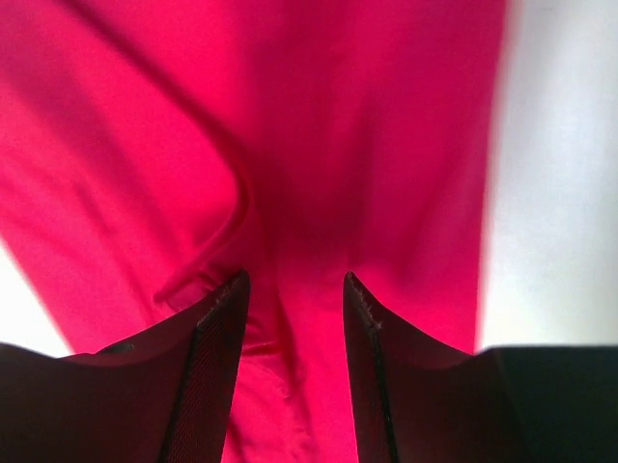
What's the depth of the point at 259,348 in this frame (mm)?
The point at 259,348 is at a depth of 198 mm.
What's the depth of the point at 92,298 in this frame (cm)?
The point at 92,298 appears at a camera distance of 21.4 cm.
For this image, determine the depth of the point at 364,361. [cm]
In this image, the depth of the point at 364,361 is roughly 8.5 cm.
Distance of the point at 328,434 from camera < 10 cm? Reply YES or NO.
NO.
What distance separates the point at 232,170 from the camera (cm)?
The point at 232,170 lies at roughly 15.3 cm from the camera.
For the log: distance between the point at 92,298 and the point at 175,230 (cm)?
The straight-line distance between the point at 92,298 and the point at 175,230 is 8.2 cm.
